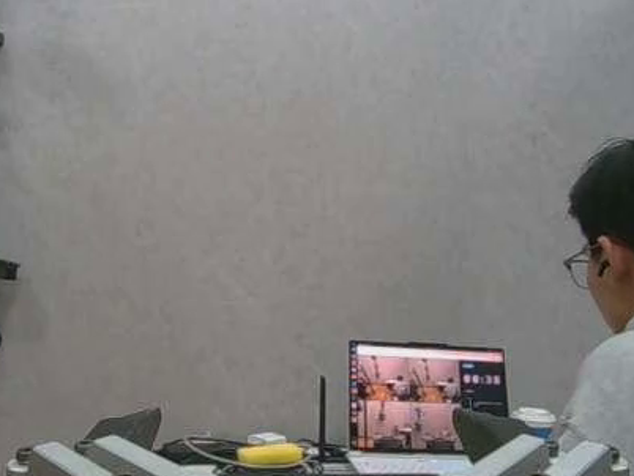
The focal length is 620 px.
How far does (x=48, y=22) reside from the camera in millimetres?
1437

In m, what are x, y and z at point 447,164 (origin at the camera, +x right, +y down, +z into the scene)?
(0.302, -0.169, 1.479)

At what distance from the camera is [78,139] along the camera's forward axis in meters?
1.411

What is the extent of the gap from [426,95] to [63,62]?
2.785 ft

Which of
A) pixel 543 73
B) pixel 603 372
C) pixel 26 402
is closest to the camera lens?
pixel 603 372

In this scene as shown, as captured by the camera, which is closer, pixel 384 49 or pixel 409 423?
pixel 409 423

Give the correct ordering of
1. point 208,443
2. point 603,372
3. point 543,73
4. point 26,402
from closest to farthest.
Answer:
1. point 603,372
2. point 208,443
3. point 26,402
4. point 543,73

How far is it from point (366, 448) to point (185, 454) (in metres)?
0.346

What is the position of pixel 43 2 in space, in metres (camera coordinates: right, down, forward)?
(-0.639, -0.551, 1.442)

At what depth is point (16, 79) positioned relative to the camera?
141.5 cm

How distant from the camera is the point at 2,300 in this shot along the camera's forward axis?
4.438ft

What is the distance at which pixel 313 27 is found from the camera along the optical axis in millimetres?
1490

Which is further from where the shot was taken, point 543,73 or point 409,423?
point 543,73

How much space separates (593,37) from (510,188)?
0.424 meters

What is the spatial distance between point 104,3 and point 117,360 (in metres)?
0.830

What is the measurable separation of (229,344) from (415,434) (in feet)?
1.493

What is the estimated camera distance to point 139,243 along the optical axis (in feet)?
4.580

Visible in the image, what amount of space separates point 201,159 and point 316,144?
26.9 centimetres

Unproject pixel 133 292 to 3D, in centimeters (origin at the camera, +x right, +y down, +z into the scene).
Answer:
(-41.6, 12.4, 138.1)

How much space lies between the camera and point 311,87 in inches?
58.01

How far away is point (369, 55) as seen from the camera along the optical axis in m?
1.494

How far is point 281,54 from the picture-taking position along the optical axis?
1476mm

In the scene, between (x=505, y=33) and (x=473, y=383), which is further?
(x=505, y=33)
